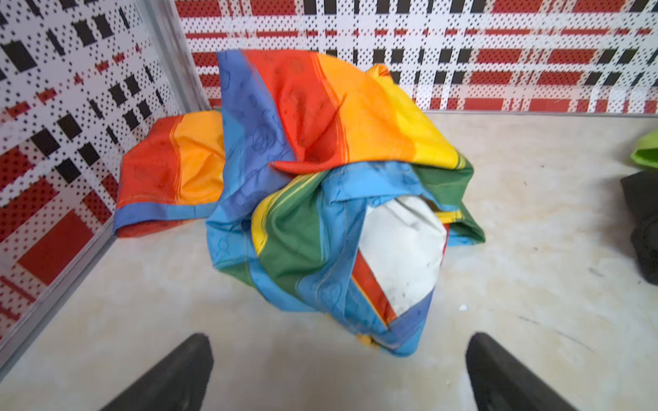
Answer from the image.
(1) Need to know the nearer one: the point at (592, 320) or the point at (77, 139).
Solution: Looks like the point at (592, 320).
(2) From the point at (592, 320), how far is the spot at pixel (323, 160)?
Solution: Looks like 23.3 cm.
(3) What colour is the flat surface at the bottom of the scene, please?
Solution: Cream or beige
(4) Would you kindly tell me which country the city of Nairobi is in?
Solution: Kenya
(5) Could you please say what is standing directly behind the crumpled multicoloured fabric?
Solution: A perforated, patterned panel
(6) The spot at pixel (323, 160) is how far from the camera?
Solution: 19.3 cm from the camera.
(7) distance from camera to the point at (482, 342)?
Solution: Approximately 8.4 cm.
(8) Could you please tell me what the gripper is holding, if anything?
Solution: Nothing
